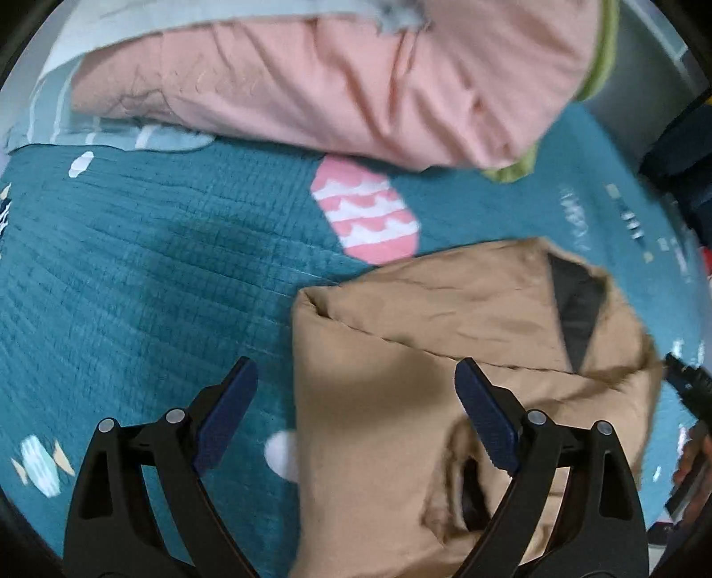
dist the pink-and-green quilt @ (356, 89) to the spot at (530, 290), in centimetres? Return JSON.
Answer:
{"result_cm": 19.0}
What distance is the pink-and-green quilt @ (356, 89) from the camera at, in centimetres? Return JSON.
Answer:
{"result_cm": 14.1}
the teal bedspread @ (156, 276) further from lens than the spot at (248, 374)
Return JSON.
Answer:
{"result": true}
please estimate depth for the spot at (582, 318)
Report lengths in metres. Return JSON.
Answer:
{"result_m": 0.190}
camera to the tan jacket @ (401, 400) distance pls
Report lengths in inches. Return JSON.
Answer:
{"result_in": 5.4}
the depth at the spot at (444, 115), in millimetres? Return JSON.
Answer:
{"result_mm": 142}
